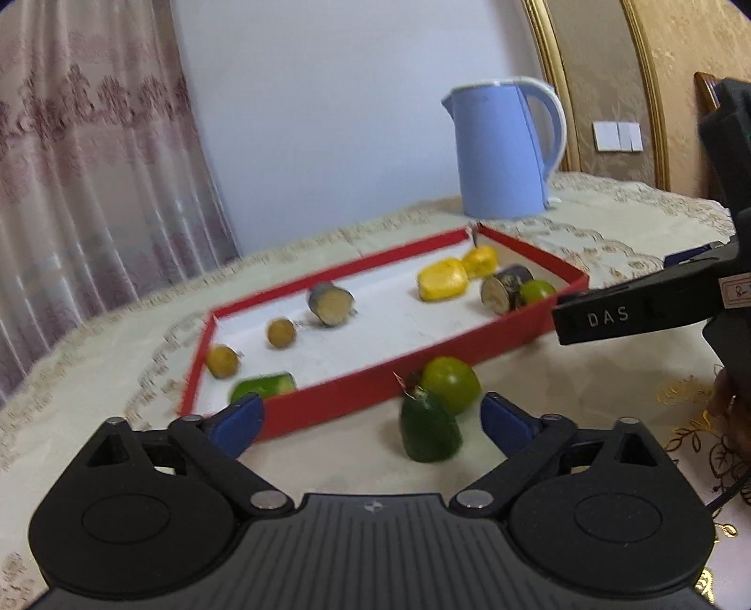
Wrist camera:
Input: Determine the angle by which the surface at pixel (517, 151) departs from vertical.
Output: 5 deg
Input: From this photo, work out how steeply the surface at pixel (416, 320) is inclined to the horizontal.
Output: 2 deg
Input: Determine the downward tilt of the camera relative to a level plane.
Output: 26 deg
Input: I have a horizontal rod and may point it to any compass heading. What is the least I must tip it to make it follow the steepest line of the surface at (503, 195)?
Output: 82 deg
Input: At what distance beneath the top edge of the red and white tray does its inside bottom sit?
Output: 3.2 cm
